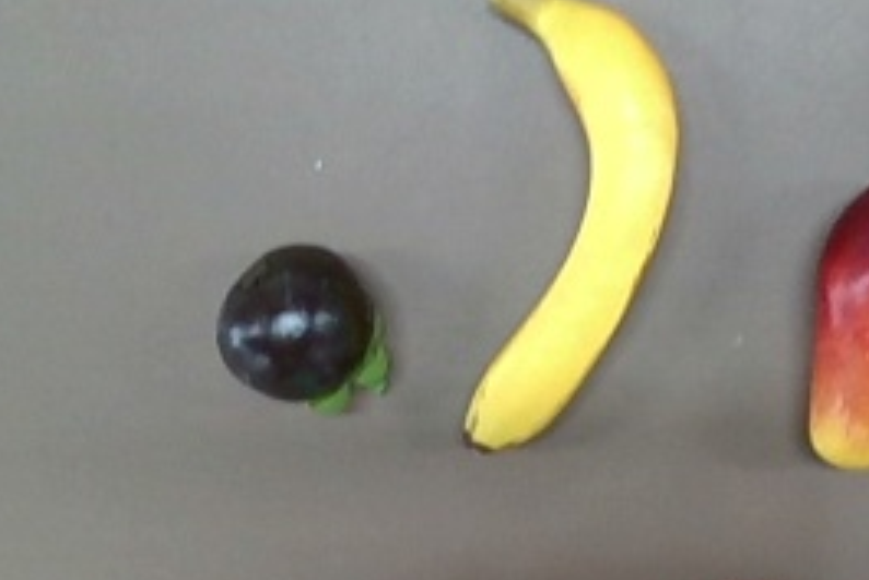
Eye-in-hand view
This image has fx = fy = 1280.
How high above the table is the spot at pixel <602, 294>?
0.029 m

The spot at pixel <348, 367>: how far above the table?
0.037 m

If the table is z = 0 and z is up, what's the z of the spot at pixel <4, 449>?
0.000 m

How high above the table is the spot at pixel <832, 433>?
0.040 m

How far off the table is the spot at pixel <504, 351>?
0.018 m

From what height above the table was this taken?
0.531 m

